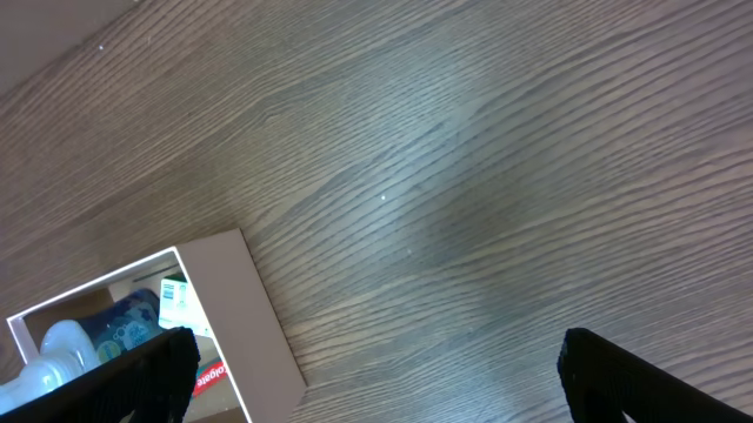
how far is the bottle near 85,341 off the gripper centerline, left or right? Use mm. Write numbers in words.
Left by two hundred fifty-three millimetres

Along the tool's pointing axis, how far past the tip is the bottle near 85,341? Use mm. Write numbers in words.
One hundred seventy-nine millimetres

